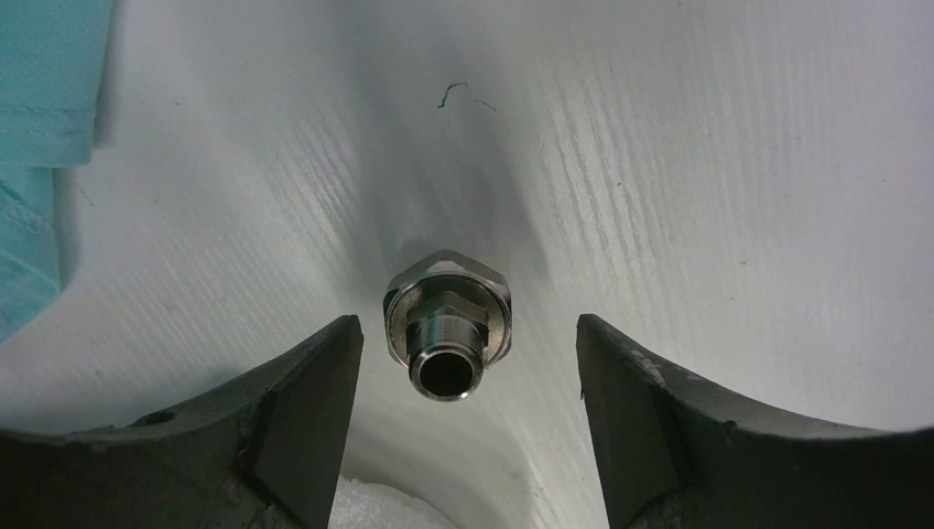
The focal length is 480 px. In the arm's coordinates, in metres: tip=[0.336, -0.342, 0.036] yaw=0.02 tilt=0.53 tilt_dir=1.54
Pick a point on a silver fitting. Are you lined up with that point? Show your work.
Silver fitting: at (448, 298)
Where the gripper would land: (468, 325)
Offset right in the image ≈ -0.006 m
Offset up in the image ≈ 0.013 m
Image right, in the arm's axes = (cos(yaw), sin(yaw)) = (cos(0.02), sin(0.02)) = (1.000, 0.020)
Image up, in the arm's axes = (-sin(yaw), cos(yaw)) = (-0.020, 1.000)
Move = offset right × image right + offset up × image up = -0.006 × (1.000, 0.020) + 0.013 × (-0.020, 1.000) = (-0.006, 0.013) m
New position = tip + move = (0.336, -0.342) + (-0.006, 0.013) = (0.330, -0.329) m
Length of the move = √((-0.006)² + 0.013²) = 0.014 m
Lined up (within 0.02 m)? 0.014 < 0.02, so yes
